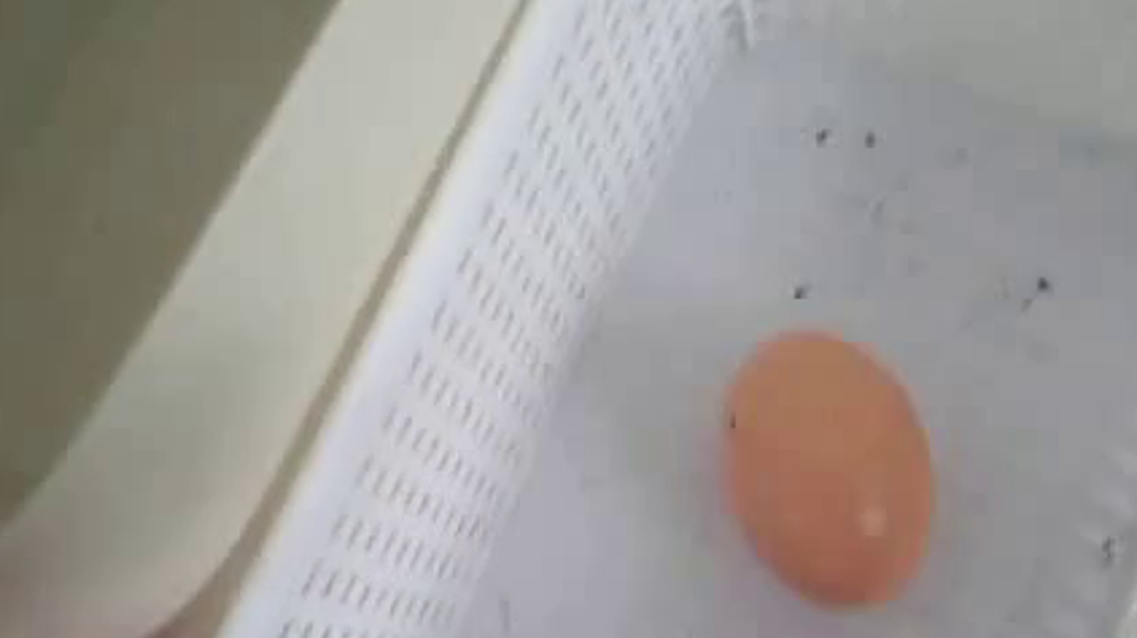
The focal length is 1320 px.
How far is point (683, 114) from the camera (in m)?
0.302
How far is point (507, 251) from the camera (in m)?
0.241
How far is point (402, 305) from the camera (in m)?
0.213
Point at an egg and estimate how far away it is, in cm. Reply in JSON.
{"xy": [831, 469], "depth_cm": 28.1}
